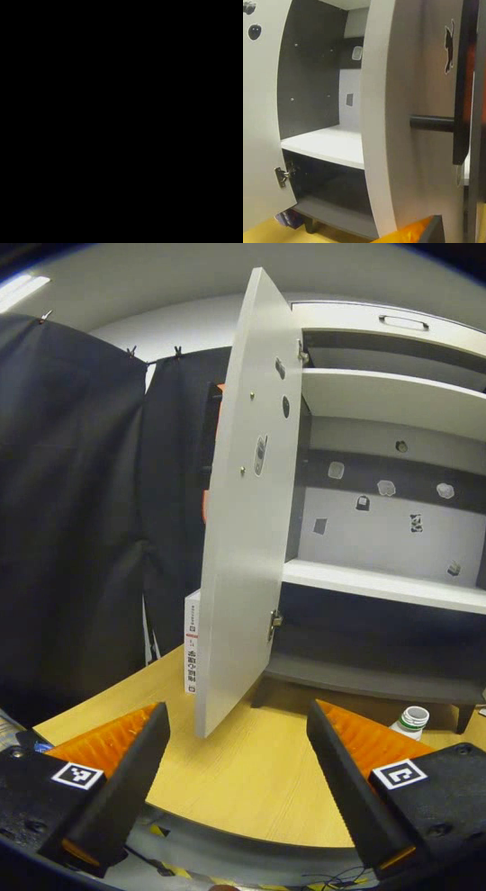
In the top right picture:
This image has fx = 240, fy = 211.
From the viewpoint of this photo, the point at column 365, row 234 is 512 mm away.
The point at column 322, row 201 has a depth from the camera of 677 mm.
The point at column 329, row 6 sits 700 mm from the camera.
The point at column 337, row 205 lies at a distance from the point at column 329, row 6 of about 692 mm.
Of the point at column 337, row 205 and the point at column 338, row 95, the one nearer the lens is the point at column 337, row 205.
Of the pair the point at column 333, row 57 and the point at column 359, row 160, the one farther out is the point at column 333, row 57.
